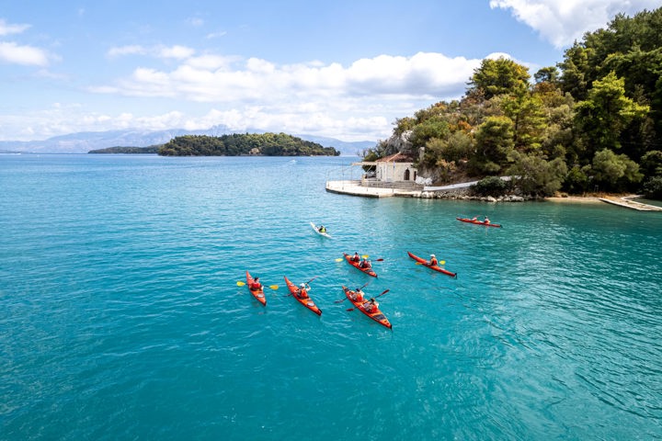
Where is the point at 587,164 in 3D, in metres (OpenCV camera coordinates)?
(41.91, -9.11, 58.88)

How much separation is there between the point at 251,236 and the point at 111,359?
21102mm

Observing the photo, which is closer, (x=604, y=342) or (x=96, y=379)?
(x=96, y=379)

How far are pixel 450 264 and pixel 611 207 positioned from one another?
3824cm

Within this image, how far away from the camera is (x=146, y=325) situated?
751 inches

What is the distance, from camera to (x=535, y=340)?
18.1 metres

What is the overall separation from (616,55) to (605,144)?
2381cm

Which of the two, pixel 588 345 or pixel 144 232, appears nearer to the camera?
pixel 588 345

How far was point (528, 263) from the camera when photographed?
29391mm

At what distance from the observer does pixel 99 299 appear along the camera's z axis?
2189 cm

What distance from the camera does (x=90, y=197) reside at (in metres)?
60.9

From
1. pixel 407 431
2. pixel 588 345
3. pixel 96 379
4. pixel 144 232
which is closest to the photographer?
pixel 407 431

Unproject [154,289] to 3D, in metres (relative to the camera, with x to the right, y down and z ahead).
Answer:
(-11.47, 4.52, 23.42)

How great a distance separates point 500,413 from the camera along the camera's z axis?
43.7 ft

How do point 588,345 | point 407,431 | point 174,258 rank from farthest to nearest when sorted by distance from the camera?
1. point 174,258
2. point 588,345
3. point 407,431

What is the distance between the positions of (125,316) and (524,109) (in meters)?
65.7

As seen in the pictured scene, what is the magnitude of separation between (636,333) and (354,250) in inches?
777

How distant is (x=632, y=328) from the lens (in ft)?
62.7

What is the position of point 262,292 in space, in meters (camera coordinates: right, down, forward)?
(-4.30, 4.53, 22.56)

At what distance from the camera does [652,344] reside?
58.2ft

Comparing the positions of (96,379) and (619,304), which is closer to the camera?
(96,379)

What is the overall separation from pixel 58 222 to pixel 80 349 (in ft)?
104

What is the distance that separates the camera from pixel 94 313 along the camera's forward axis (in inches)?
796
